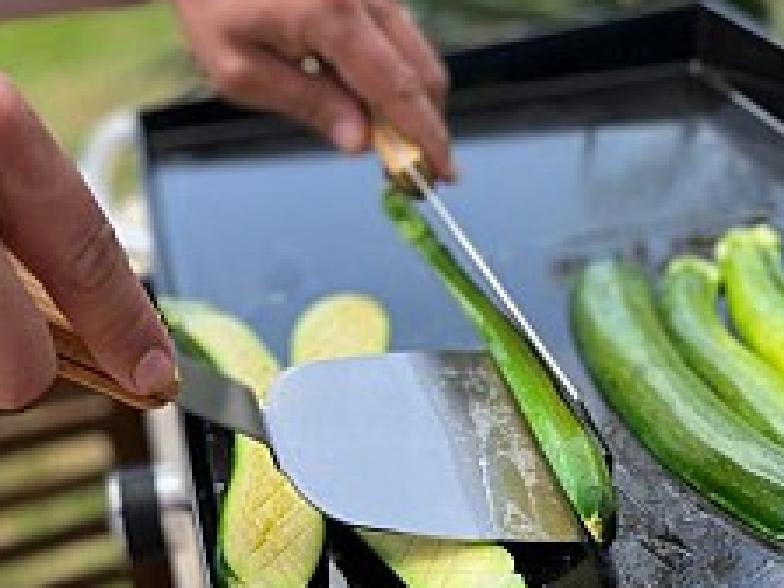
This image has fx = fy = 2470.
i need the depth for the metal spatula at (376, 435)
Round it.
40 inches
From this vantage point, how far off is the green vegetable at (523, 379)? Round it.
42 inches
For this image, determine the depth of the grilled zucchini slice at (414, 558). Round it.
38 inches
